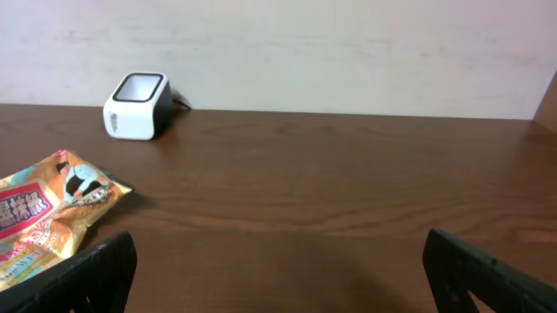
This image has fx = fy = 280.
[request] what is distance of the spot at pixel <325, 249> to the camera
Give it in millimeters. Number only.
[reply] 294
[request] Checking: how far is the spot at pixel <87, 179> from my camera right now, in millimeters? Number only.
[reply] 302
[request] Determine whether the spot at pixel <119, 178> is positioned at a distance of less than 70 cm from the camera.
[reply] yes
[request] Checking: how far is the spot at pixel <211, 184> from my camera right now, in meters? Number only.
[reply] 0.383
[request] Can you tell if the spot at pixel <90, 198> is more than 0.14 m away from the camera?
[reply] yes
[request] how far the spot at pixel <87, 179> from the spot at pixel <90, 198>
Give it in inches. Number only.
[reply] 1.1
